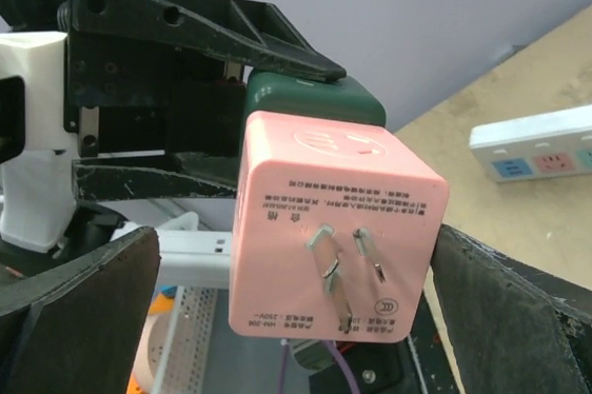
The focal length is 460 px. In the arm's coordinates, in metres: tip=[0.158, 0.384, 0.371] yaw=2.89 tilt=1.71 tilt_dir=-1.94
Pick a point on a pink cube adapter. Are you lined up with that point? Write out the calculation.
Pink cube adapter: pixel (334, 215)
Spot straight below the gripper: (292, 237)
Gap right in the picture ≈ 0.020 m
Gap up in the picture ≈ -0.007 m, ignoring height (the point only appears above the landing spot because of the viewpoint)
Picture right, in the arm's axes = (cos(yaw), sin(yaw)) = (cos(2.89), sin(2.89)) = (-0.969, 0.249)
Picture up, in the arm's axes = (-sin(yaw), cos(yaw)) = (-0.249, -0.969)
Move = gap right × picture right + gap up × picture up = 0.020 × (-0.969, 0.249) + (-0.007) × (-0.249, -0.969) = (-0.018, 0.012) m
Goal = tip + move = (0.158, 0.384) + (-0.018, 0.012) = (0.140, 0.396) m
Distance to move = √((-0.018)² + 0.012²) = 0.022 m
Lined up (within 0.02 m)? 0.022 ≥ 0.02, so no
